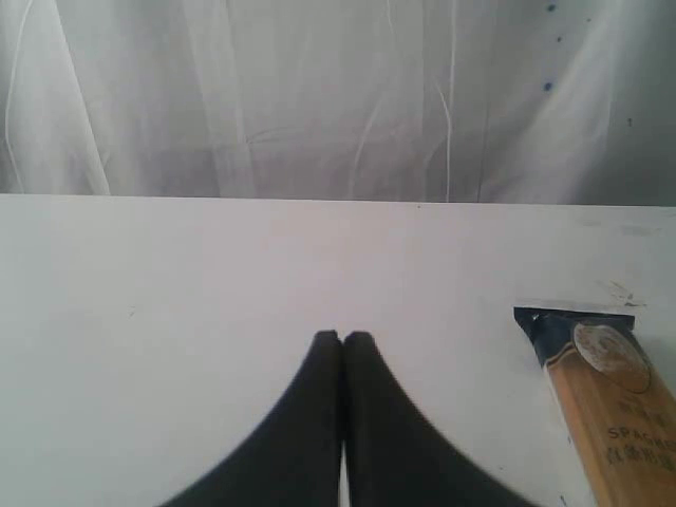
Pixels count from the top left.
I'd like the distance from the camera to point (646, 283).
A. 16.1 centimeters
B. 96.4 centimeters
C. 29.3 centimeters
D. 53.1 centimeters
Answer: D. 53.1 centimeters
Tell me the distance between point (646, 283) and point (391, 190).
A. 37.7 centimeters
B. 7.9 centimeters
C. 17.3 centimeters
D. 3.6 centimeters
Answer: A. 37.7 centimeters
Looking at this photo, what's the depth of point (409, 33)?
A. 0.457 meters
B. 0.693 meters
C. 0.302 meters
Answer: B. 0.693 meters
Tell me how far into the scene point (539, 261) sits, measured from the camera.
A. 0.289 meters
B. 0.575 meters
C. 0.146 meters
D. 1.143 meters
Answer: B. 0.575 meters
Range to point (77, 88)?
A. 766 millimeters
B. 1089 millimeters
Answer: A. 766 millimeters
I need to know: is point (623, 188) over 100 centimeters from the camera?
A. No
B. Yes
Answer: A. No
